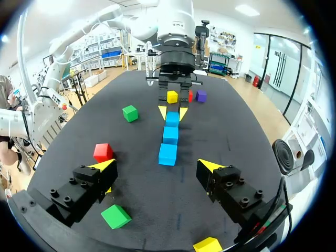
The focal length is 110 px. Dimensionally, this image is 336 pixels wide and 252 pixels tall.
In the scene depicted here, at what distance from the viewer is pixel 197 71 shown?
2202 millimetres

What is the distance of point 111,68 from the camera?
12.772 ft

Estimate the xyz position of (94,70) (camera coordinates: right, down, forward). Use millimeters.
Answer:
(-3006, -2335, 3924)

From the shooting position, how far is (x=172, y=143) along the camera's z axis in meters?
0.22

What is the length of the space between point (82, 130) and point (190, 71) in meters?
0.32

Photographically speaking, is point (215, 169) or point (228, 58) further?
point (228, 58)

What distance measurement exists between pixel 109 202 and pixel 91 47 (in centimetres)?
576.3

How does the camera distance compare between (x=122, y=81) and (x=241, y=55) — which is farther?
(x=241, y=55)

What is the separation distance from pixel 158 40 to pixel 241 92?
3.11m

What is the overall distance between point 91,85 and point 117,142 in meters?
3.09

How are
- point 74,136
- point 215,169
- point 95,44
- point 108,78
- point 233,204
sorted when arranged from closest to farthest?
point 233,204
point 215,169
point 74,136
point 108,78
point 95,44

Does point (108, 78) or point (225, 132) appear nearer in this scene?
point (225, 132)

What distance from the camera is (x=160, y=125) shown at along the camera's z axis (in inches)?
11.06

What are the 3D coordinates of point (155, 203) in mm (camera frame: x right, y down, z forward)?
(-9, 130, 142)

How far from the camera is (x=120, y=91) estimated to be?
43.3 centimetres

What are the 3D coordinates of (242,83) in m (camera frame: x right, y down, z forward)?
(2.780, -1.335, 2.895)

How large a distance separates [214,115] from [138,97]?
0.871 feet

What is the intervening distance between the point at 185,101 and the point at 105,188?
0.24m

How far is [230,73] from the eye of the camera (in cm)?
329.3

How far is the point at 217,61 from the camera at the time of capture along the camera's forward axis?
329.7 centimetres

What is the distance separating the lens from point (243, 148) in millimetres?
217

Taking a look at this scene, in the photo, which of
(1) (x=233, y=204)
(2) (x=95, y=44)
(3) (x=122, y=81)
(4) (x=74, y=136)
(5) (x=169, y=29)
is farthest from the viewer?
(2) (x=95, y=44)

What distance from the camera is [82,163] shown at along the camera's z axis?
187mm
